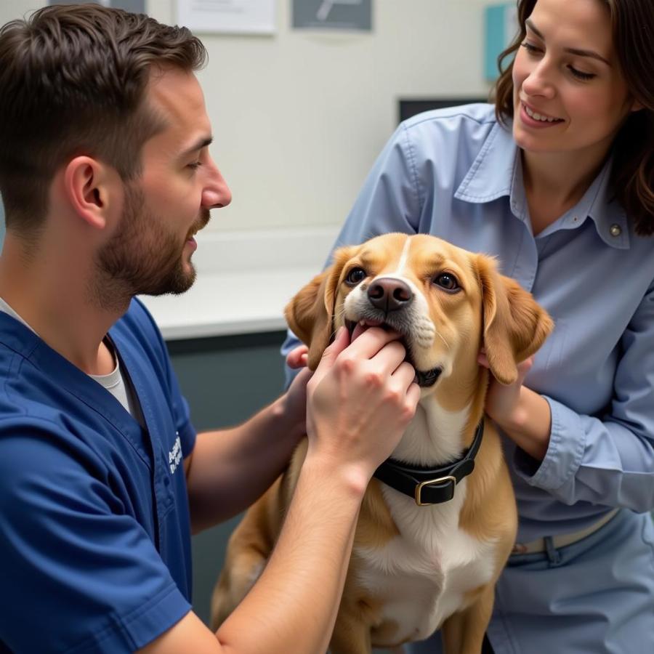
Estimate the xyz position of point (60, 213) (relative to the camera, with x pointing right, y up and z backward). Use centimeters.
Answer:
(-28, 12, -87)

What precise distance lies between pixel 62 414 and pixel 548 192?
0.80 m

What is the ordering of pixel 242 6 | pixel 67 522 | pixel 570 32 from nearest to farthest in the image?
1. pixel 67 522
2. pixel 570 32
3. pixel 242 6

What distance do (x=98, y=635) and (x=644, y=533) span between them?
3.22ft

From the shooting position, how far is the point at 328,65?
2.55m

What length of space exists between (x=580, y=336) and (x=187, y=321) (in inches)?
38.3

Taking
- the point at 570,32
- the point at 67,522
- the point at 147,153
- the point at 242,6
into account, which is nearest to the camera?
the point at 67,522

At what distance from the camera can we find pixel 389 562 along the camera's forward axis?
42.5 inches

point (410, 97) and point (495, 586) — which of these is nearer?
point (495, 586)

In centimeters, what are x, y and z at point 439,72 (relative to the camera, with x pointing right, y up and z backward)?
(38, 86, -274)

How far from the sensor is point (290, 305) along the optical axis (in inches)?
47.9

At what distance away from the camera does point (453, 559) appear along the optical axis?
108cm

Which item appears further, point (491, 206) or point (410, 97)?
point (410, 97)

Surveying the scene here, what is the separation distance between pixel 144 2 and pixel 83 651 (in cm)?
196

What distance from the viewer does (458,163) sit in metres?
1.27

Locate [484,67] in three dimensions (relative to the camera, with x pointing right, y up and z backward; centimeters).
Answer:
(54, 88, -278)

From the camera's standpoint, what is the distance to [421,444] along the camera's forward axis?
3.66ft

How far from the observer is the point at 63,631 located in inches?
29.0

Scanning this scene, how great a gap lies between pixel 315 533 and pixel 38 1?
185 centimetres

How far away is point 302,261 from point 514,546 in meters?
1.49

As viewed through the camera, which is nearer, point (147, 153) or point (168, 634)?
point (168, 634)

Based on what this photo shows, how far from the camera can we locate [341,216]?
2.70m

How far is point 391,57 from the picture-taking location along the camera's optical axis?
2.63 m
